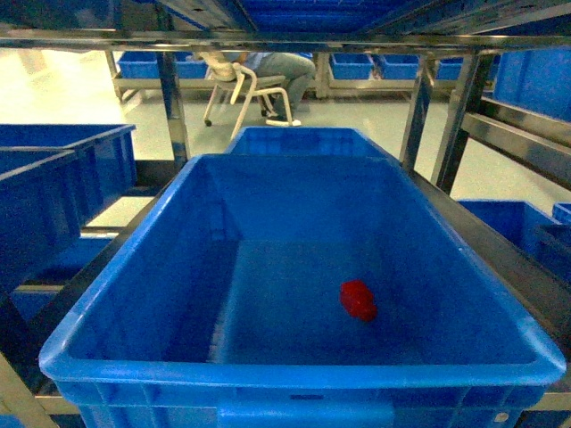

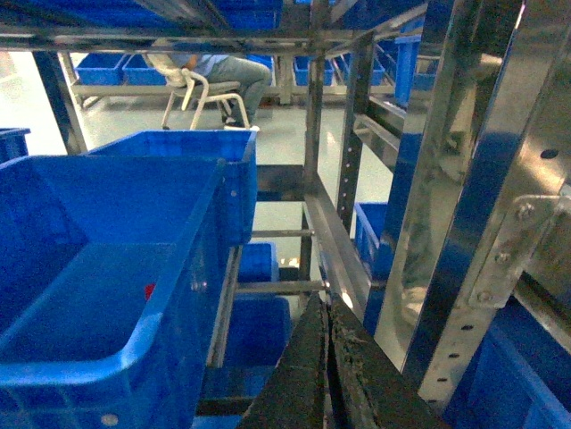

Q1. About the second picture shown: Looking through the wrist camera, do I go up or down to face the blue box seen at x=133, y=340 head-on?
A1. down

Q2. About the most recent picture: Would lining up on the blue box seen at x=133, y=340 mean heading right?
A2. no

